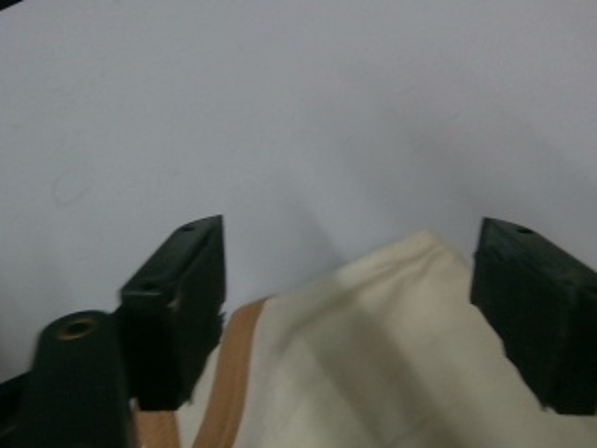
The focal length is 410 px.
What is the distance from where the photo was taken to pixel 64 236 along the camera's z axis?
18.3cm

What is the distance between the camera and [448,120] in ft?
0.571

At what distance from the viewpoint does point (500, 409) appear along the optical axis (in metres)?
0.122

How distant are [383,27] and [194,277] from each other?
7.13 inches

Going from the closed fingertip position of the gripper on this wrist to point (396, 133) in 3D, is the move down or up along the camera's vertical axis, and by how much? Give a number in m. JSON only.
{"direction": "up", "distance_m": 0.046}

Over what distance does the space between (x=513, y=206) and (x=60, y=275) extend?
0.187 metres

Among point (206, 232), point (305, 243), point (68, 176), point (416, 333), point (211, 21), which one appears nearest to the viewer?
point (206, 232)

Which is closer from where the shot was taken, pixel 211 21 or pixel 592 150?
pixel 592 150

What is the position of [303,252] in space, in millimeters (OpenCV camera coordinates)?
(2, 11, 159)

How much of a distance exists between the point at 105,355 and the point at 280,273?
0.325 feet

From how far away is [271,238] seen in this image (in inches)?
6.46

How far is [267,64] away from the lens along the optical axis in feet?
0.686

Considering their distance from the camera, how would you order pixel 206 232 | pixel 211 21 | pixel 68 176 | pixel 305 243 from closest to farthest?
1. pixel 206 232
2. pixel 305 243
3. pixel 68 176
4. pixel 211 21

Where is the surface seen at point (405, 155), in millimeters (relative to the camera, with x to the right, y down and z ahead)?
(45, -29, 170)

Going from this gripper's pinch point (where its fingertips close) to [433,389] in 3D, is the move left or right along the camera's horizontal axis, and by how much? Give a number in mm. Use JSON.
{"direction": "right", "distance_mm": 31}

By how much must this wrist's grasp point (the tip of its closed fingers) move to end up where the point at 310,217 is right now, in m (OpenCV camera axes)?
(-0.007, -0.009, 0.053)

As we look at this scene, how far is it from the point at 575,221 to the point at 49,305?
208 millimetres

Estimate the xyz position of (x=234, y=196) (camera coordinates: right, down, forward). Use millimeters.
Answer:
(-28, -12, 176)

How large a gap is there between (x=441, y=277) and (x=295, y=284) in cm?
5.3

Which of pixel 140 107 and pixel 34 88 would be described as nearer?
pixel 140 107

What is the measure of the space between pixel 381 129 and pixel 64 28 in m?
0.213

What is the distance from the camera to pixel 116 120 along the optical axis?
0.210m

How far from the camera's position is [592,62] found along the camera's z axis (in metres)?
0.174

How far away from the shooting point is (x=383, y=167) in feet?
0.556

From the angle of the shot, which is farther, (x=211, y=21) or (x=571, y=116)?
(x=211, y=21)

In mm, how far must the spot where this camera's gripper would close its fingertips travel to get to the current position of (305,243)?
49

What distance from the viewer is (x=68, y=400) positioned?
2.05 inches
